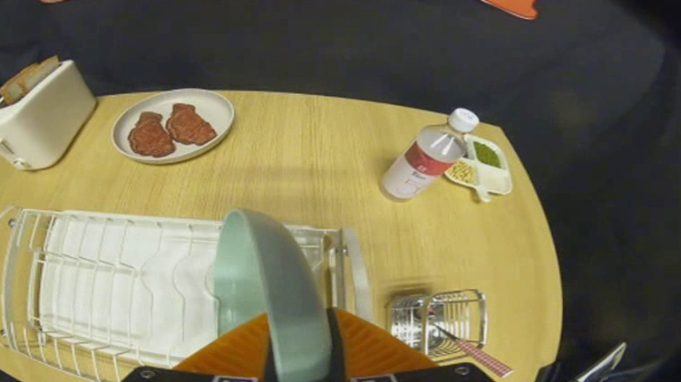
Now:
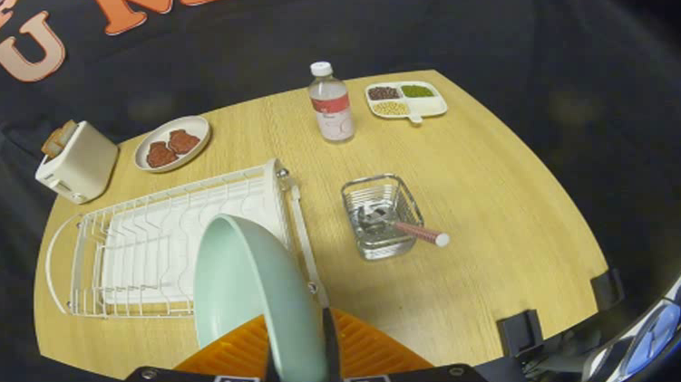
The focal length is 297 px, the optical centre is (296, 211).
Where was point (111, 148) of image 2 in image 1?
[87, 100]
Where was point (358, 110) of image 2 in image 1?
hidden
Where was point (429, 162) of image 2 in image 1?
[480, 254]
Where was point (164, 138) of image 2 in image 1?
[163, 111]
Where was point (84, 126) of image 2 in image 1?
[67, 67]
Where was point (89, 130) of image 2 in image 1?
[70, 73]
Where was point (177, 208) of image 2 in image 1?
[161, 232]
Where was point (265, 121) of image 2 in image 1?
[308, 132]
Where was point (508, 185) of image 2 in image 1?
[533, 296]
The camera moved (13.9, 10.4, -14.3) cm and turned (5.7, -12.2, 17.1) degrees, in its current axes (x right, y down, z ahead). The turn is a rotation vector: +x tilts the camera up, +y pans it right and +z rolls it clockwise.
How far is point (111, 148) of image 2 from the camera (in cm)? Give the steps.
Same point in image 1: (87, 100)
Lens distortion: too large to triangulate
Estimated depth ≈ 62.2 cm
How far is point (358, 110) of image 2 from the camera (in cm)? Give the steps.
Same point in image 1: hidden, so can't triangulate
Estimated depth ≈ 54.6 cm
